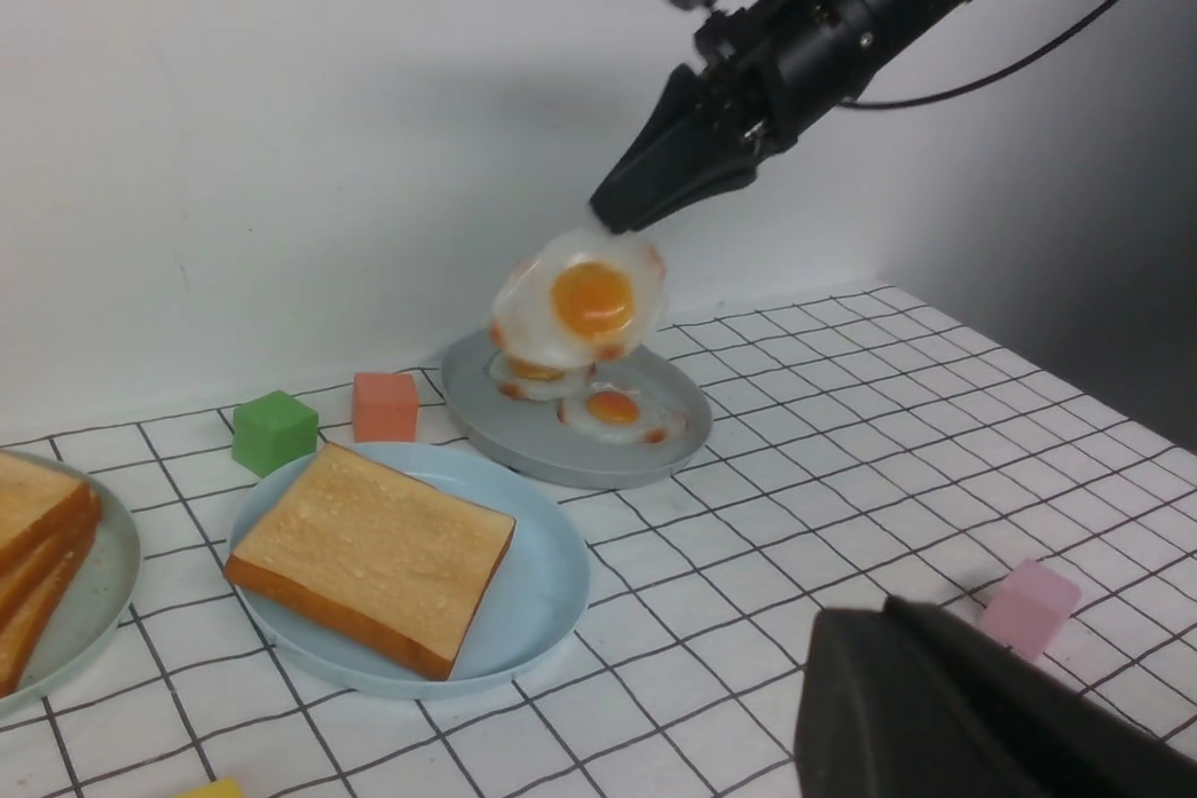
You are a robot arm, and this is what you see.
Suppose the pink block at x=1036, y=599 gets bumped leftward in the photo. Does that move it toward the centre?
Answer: yes
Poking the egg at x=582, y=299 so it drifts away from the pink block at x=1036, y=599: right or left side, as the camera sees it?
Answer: right
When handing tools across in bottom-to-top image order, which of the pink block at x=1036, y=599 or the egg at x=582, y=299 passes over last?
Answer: the egg
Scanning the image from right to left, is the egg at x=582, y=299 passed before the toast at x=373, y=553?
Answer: yes
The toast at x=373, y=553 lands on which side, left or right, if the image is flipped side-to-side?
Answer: right
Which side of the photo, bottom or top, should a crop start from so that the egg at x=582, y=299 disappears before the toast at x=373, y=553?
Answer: top
